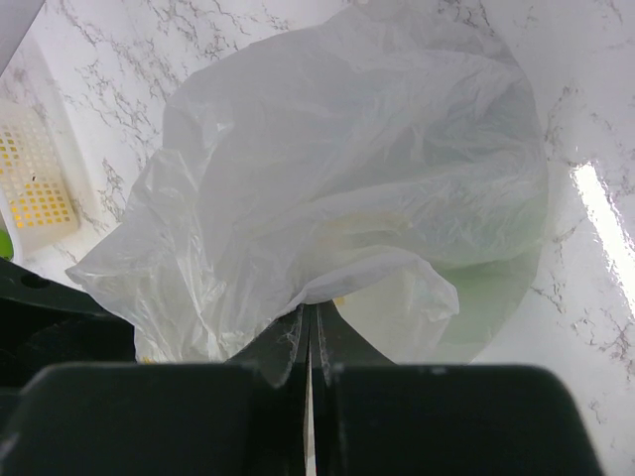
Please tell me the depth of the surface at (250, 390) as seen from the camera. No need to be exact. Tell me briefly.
It's 37 mm away.
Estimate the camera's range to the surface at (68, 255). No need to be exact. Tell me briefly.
Its depth is about 631 mm.
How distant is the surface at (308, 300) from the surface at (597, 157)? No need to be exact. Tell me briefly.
About 245 mm, straight-line.
